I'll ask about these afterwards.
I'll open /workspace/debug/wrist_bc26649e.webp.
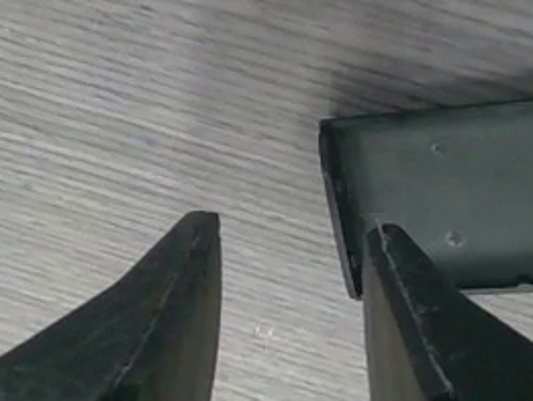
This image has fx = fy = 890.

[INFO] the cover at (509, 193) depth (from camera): 163 mm.
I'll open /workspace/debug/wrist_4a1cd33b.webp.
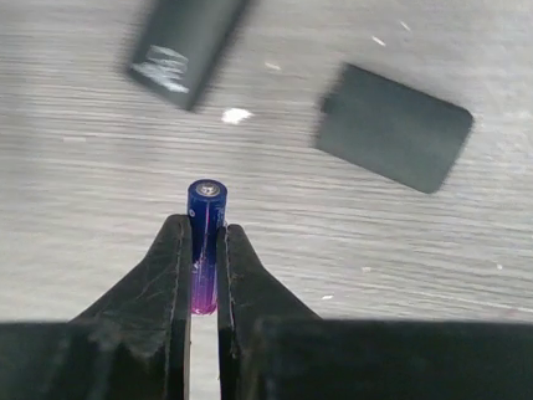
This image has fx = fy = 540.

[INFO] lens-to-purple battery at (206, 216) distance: 134 mm.
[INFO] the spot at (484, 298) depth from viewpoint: 250 mm.
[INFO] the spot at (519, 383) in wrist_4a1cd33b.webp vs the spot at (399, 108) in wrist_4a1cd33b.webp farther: The spot at (399, 108) in wrist_4a1cd33b.webp.
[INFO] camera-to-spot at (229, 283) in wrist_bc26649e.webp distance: 191 mm.
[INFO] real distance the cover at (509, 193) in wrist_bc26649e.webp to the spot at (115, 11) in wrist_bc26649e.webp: 81 mm.
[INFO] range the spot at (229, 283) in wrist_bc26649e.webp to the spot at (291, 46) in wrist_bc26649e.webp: 56 mm.
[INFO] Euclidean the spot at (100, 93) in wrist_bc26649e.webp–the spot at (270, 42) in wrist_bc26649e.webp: 36 mm.
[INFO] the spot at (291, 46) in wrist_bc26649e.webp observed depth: 160 mm.
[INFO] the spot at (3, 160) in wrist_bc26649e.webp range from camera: 186 mm.
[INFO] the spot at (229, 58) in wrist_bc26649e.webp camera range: 163 mm.
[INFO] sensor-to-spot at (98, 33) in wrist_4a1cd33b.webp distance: 238 mm.
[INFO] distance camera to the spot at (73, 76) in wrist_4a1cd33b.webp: 246 mm.
